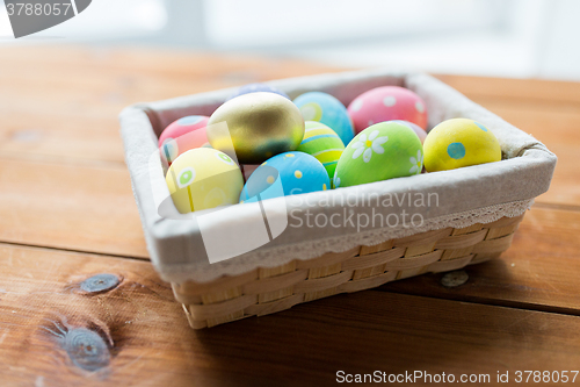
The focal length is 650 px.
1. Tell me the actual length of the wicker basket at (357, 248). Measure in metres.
~0.227 metres
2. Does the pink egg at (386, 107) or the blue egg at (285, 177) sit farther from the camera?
The pink egg
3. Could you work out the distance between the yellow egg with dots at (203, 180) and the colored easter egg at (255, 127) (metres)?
~0.049 metres
